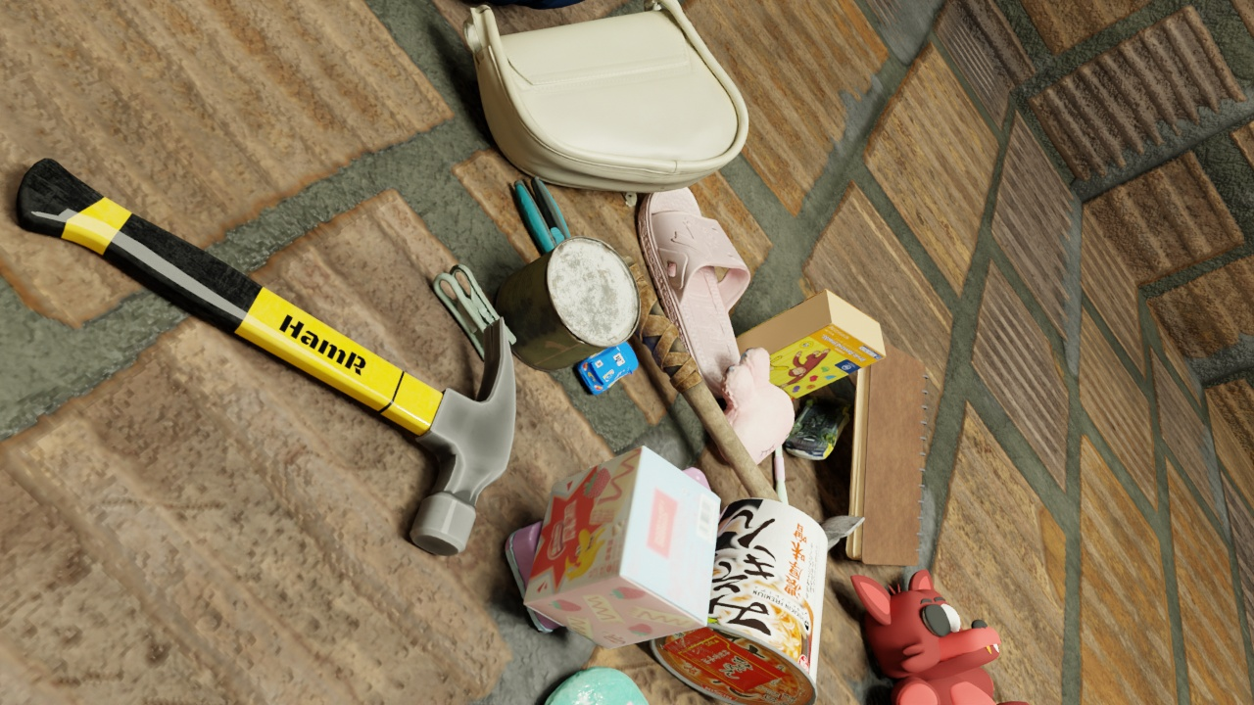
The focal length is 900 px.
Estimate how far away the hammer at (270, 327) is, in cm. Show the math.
Edges: (31, 166), (474, 524)
Physical size across the view ≈ 35.3 cm
Size in pixels = √((474 - 31)² + (524 - 166)²) = 570 px
Depth = focal length · physical size / size in pixels = 900 · 35.3 / 570 = 55.7 cm
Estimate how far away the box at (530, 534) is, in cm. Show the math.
Edges: (530, 622), (696, 468)
Physical size across the view ≈ 17.4 cm
Size in pixels = √((696 - 530)² + (622 - 468)²) = 226 px
Depth = focal length · physical size / size in pixels = 900 · 17.4 / 226 = 69.3 cm
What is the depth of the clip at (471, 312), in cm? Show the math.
Edges: (433, 280), (484, 353)
Physical size across the view ≈ 6.8 cm
Size in pixels = √((484 - 433)² + (353 - 280)²) = 89 px
Depth = focal length · physical size / size in pixels = 900 · 6.8 / 89 = 68.8 cm
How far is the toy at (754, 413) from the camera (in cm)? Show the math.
Edges: (737, 363), (778, 447)
Physical size across the view ≈ 8.8 cm
Size in pixels = √((778 - 737)² + (447 - 363)²) = 93 px
Depth = focal length · physical size / size in pixels = 900 · 8.8 / 93 = 85.2 cm
